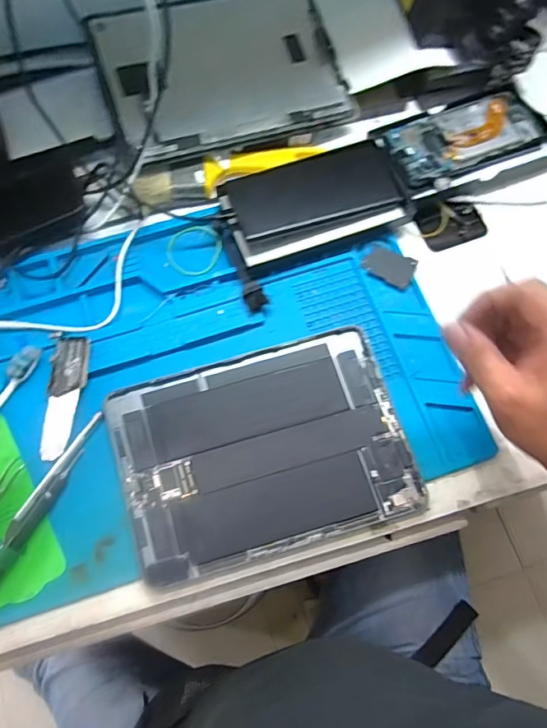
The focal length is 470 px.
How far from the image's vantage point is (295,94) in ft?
1.732

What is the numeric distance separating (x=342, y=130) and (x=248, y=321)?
0.816 feet

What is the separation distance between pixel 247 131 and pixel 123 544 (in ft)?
1.356

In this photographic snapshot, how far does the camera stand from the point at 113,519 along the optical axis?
1.226 ft

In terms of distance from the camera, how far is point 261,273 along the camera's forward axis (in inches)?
18.32

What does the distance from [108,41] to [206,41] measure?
97mm

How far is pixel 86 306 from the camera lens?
0.452 m

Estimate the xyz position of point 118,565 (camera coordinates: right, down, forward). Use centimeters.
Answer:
(-12.9, 16.9, 36.3)

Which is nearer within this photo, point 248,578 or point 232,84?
point 248,578

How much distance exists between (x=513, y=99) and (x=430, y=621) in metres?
0.566

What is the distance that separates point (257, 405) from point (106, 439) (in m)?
0.137

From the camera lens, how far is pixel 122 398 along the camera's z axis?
0.418 meters

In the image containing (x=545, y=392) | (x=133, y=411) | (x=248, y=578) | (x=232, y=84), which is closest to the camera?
(x=545, y=392)

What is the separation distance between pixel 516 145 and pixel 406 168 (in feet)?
0.391

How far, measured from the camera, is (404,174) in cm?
50.8

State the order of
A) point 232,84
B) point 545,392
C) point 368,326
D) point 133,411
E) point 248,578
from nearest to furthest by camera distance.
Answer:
point 545,392 → point 248,578 → point 133,411 → point 368,326 → point 232,84

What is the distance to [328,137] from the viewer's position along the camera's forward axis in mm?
546

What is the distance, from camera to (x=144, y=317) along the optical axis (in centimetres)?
44.6

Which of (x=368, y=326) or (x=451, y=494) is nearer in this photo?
(x=451, y=494)

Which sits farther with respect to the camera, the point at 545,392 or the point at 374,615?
the point at 374,615

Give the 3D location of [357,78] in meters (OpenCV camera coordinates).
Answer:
(0.085, -0.289, 0.543)

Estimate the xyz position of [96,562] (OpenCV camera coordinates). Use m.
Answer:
(-0.148, 0.167, 0.364)

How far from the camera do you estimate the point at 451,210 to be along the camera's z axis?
51.4cm
